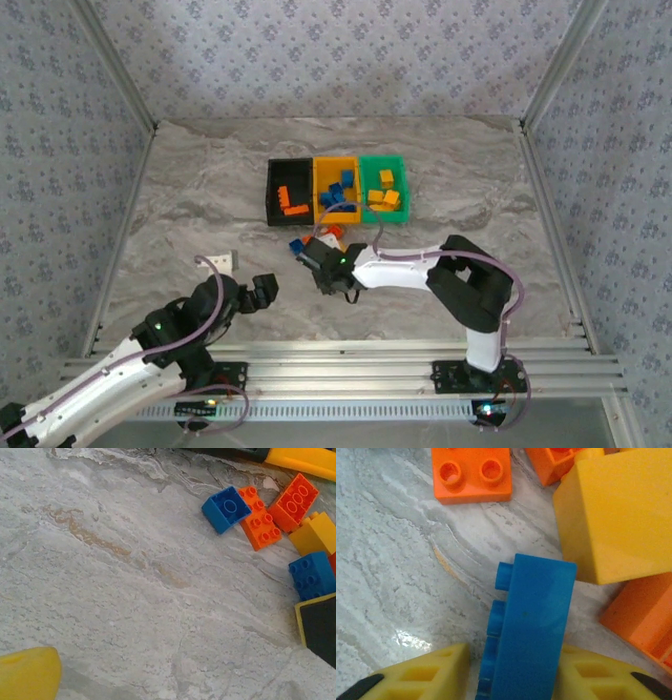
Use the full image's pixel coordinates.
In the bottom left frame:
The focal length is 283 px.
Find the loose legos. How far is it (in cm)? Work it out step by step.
Location: (293, 503)
Edge pixels: (281, 494), (305, 514)
Size in pixels = sqrt((305 - 281)^2 + (514 - 494)^2) = 31 px
Actual size ≈ 3.2 cm
Depth = focal length * actual size / size in pixels = 283 * 3.2 / 31 = 29.2 cm
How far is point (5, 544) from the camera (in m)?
0.189
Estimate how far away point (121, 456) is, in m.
0.251
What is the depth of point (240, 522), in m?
0.276
